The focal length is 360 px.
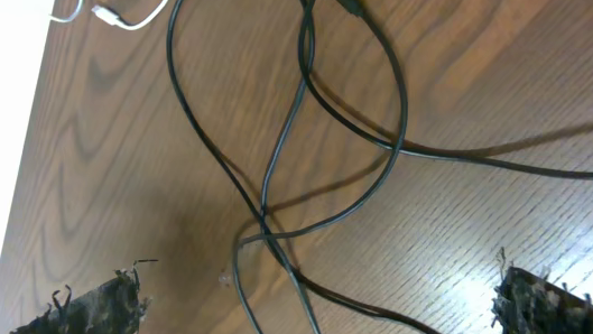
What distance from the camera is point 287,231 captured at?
32.2 cm

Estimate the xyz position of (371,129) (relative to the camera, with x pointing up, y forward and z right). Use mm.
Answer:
(27, 262, 54)

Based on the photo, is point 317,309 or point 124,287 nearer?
point 124,287

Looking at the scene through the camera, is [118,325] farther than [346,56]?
No

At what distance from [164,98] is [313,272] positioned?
210mm

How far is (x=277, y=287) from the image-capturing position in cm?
34.5

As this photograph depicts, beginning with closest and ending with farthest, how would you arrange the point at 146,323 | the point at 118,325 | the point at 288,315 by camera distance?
the point at 118,325 → the point at 288,315 → the point at 146,323

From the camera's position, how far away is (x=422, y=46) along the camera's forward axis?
23.3 centimetres

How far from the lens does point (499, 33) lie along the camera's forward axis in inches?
8.37

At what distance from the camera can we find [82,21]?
0.357m

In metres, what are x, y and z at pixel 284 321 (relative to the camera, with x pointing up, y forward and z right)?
(-0.152, 0.354, -0.012)

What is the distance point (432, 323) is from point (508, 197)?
12.0 centimetres

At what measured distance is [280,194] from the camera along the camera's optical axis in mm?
313

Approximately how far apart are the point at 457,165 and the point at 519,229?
5.9 cm

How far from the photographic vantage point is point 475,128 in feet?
0.761

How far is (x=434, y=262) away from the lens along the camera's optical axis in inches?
10.62

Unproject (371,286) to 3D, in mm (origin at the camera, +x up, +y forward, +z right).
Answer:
(-100, 300, 63)

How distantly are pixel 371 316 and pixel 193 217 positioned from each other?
0.639 feet

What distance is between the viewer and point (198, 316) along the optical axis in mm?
410

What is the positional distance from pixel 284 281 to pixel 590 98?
0.269m

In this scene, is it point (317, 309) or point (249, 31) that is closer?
point (249, 31)

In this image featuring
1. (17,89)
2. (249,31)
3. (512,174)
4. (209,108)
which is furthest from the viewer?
(17,89)

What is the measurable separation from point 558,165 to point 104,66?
1.276 feet
